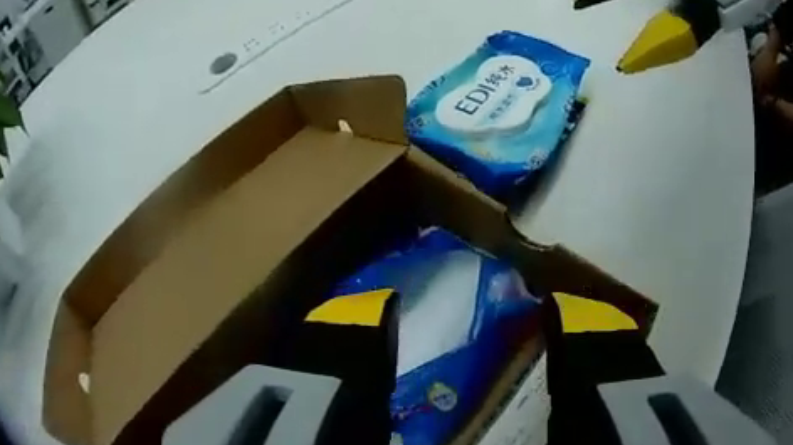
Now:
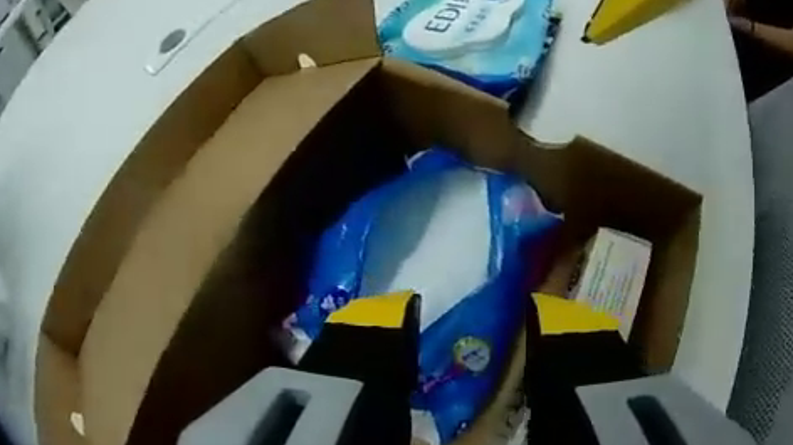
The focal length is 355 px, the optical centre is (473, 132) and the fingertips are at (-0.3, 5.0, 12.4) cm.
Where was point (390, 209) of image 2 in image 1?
[397, 274]
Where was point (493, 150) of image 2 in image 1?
[490, 240]
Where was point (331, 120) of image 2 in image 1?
[356, 198]
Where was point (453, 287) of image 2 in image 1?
[437, 343]
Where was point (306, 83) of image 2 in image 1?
[340, 154]
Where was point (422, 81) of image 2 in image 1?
[438, 177]
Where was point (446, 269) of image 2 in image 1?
[433, 328]
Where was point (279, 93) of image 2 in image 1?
[316, 153]
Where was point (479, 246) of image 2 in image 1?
[465, 314]
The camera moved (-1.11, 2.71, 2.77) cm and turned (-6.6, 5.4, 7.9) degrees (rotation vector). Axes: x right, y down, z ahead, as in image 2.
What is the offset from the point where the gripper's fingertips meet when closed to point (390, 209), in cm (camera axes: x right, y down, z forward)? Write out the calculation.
Same point in image 1: (397, 274)
Lens distortion: too large to triangulate
Depth by eye ≈ 15.0 cm
Right of the camera ≈ -3.6 cm
Down from the camera ≈ 3.4 cm
From the fingertips = (right, down, depth) − fingertips = (-3.6, 3.4, 15.0) − (-0.3, 5.0, 12.4) = (-3.3, -1.6, 2.6) cm
Would the fingertips close on that exact spot? no
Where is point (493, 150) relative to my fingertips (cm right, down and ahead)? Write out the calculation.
Same point in image 1: (490, 240)
Lens distortion: too large to triangulate
Depth by eye ≈ 15.7 cm
Right of the camera = (x − centre x) × depth ÷ focal length = (493 − 473) × 15.7 ÷ 355 = 0.9 cm
Down from the camera = (y − centre y) × depth ÷ focal length = (150 − 132) × 15.7 ÷ 355 = 0.8 cm
From the fingertips = (right, down, depth) − fingertips = (0.9, 0.8, 15.7) − (-0.3, 5.0, 12.4) = (1.2, -4.2, 3.3) cm
Would the fingertips close on that exact spot? no
